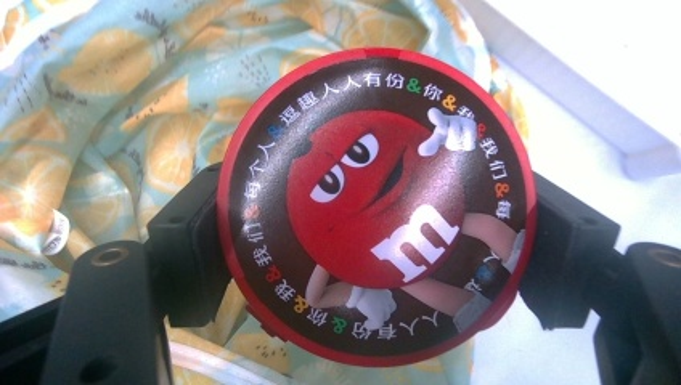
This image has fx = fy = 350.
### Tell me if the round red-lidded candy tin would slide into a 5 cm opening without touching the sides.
no

